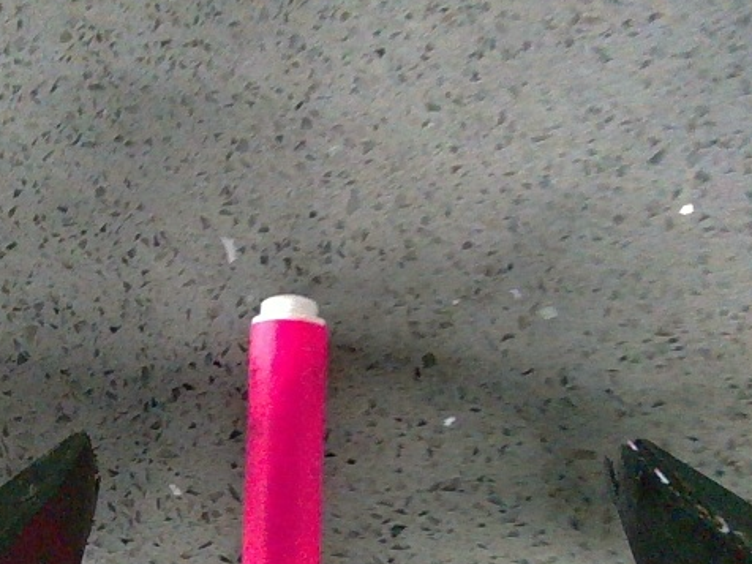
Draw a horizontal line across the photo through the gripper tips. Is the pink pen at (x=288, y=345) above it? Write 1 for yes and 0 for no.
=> 1
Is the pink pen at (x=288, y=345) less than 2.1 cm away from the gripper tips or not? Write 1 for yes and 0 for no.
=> 0
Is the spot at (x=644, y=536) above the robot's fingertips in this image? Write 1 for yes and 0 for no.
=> 0
